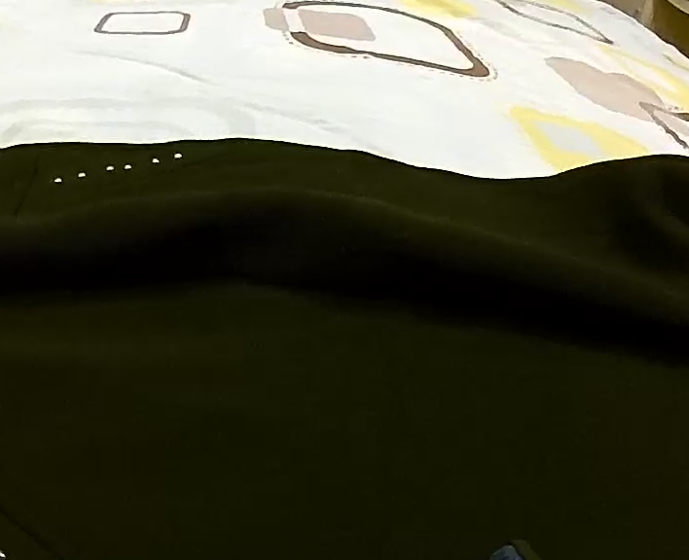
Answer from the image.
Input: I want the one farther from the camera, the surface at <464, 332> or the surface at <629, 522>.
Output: The surface at <464, 332>.
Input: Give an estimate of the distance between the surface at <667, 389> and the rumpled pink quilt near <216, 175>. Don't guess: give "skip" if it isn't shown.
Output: skip
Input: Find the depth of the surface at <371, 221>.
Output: 0.296 m.
